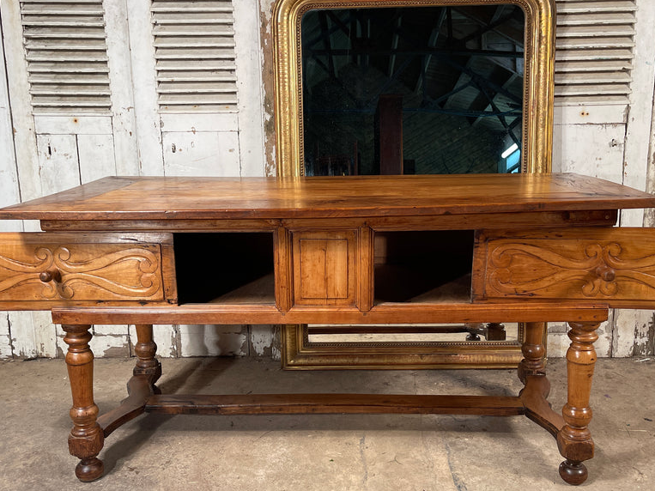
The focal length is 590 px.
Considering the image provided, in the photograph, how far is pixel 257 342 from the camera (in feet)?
11.3

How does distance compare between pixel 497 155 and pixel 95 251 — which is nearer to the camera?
pixel 95 251

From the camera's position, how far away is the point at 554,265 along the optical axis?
1905 mm

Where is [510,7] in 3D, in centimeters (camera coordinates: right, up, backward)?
(93, 120, -303)

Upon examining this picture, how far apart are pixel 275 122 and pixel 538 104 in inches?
53.7

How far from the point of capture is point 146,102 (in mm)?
3227

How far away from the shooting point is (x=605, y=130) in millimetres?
3157

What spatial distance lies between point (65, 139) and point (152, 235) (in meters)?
1.68

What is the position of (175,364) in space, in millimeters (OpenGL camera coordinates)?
(-862, -677, -3354)

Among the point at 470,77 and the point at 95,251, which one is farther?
the point at 470,77

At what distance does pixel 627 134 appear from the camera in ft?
10.4

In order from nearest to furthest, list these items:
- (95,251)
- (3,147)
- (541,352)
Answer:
(95,251)
(541,352)
(3,147)

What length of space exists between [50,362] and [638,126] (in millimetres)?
3502

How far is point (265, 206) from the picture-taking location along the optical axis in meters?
1.85

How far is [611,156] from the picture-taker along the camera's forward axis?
10.4ft

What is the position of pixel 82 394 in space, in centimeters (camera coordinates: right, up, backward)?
(-89, -54, -214)

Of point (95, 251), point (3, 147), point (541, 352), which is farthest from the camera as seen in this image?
point (3, 147)

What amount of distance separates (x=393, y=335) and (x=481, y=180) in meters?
1.06

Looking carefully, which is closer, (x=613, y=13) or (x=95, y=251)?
(x=95, y=251)

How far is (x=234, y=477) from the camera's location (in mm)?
2162

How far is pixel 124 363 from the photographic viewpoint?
11.0 feet

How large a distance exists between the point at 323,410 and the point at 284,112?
4.97 feet

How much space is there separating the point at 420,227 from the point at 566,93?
176 centimetres
